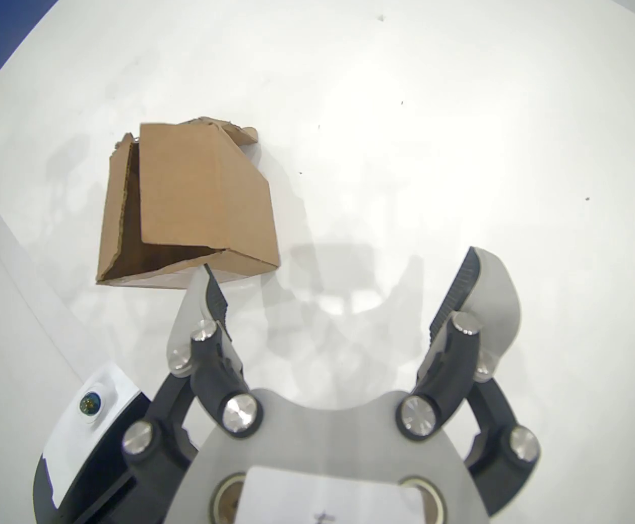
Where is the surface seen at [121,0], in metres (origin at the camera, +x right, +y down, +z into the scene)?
(-0.275, -0.362, 0.288)

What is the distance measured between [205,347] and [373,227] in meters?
0.151

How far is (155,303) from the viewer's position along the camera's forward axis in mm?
211

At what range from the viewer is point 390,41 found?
21.7cm

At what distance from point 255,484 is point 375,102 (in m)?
0.257

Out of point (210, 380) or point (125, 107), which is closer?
point (210, 380)

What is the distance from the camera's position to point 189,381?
8.1cm

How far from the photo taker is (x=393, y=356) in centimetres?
17.8

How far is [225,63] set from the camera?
24.0 centimetres

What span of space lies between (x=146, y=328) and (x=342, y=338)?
0.550 feet

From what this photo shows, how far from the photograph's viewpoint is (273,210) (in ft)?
0.681

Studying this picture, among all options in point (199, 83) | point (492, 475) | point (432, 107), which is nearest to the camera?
point (492, 475)

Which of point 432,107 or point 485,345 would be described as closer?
point 485,345

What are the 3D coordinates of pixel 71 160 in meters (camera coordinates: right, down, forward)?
(-0.272, -0.112, 0.252)

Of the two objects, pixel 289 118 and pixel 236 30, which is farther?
pixel 236 30

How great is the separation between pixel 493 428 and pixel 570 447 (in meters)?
0.174

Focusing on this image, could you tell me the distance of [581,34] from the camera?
18.8cm

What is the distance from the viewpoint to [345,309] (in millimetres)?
188

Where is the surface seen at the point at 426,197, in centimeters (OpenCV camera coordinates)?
(9.0, -5.2, 19.1)

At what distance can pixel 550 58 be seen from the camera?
19.1 cm

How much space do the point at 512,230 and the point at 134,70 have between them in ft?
1.375

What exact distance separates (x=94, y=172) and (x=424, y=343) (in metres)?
0.354

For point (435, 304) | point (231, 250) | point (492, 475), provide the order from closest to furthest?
point (492, 475) → point (231, 250) → point (435, 304)
